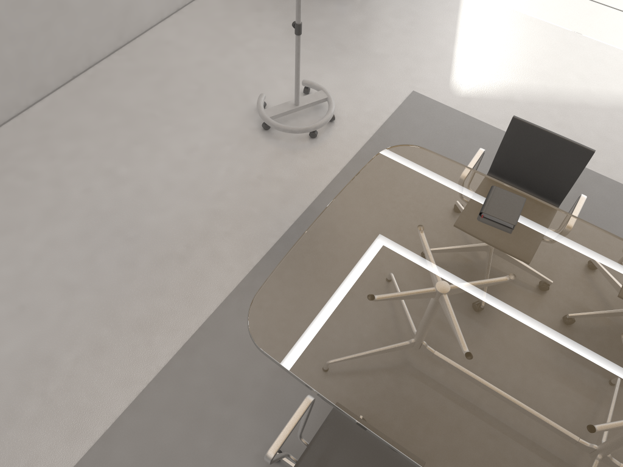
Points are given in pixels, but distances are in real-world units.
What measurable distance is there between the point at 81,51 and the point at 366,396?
335 centimetres

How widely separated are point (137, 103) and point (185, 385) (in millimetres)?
2151

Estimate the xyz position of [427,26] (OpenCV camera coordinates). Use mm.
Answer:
(976, -1745, 4545)

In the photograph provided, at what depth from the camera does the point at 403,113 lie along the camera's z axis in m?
3.89

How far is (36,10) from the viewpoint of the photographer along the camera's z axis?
350cm

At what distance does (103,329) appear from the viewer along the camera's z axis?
9.27 ft

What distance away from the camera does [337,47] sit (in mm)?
4327

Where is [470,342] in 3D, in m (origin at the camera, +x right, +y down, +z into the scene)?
(0.61, 0.42, 2.07)

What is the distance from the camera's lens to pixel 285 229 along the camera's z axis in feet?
10.7

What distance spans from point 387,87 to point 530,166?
1554 millimetres

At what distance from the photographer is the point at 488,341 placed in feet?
6.80

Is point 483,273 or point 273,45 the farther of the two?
point 273,45

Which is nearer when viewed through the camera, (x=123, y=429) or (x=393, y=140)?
(x=123, y=429)

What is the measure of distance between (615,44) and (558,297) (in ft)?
10.7

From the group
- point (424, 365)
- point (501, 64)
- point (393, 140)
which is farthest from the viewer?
point (501, 64)

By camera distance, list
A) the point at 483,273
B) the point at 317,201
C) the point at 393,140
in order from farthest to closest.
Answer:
the point at 393,140
the point at 317,201
the point at 483,273

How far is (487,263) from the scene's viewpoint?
7.49 ft

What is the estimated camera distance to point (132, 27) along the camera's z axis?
4.23 meters

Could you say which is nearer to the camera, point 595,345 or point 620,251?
point 595,345

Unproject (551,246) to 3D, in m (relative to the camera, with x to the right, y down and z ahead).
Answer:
(1.04, 0.06, 2.35)

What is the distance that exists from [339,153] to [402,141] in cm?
45

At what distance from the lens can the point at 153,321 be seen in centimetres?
286

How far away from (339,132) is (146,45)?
1.75m
